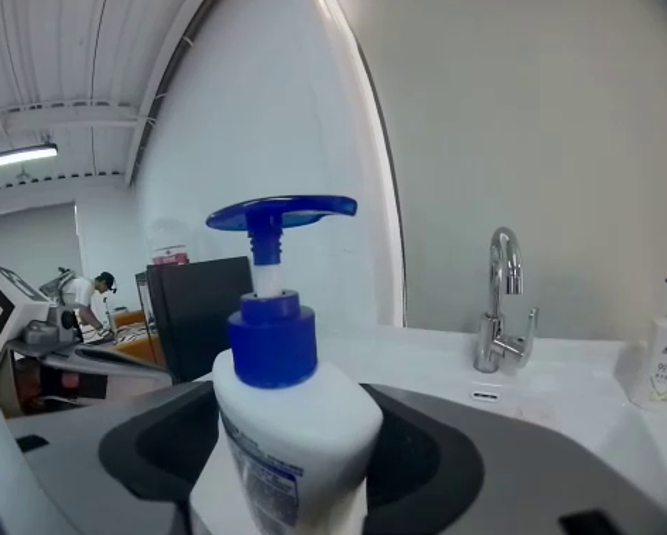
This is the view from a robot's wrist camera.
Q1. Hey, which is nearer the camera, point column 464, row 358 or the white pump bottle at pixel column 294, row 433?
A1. white pump bottle at pixel column 294, row 433

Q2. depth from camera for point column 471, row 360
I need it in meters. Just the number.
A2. 0.388

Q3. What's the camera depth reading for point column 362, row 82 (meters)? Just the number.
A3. 0.549

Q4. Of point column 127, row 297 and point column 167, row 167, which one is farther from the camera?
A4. point column 127, row 297

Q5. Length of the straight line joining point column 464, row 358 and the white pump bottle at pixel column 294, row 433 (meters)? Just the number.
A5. 0.459

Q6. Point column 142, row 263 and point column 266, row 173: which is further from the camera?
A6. point column 142, row 263

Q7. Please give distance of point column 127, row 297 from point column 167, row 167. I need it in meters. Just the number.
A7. 2.626

